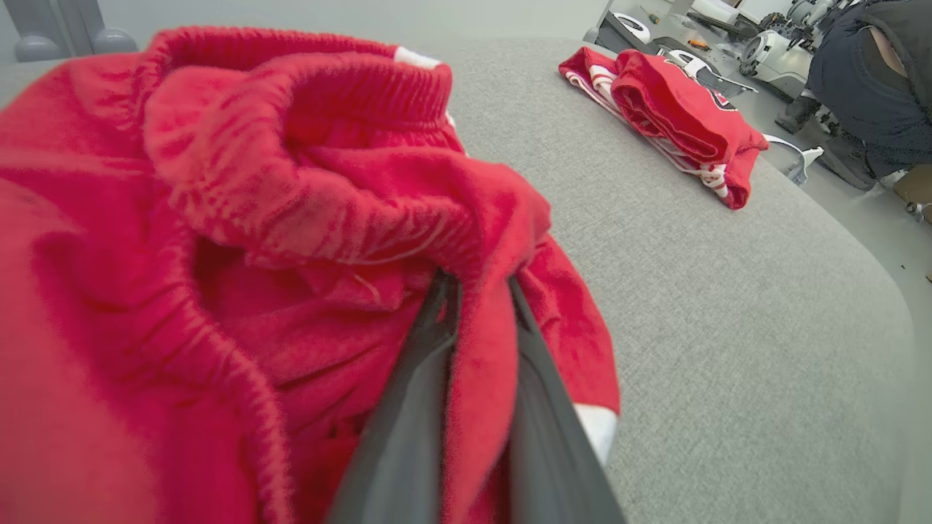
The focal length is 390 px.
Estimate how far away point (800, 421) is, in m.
0.200
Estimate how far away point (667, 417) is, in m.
0.168
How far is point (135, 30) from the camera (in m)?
0.440
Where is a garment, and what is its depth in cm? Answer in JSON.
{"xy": [639, 86], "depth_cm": 31.2}
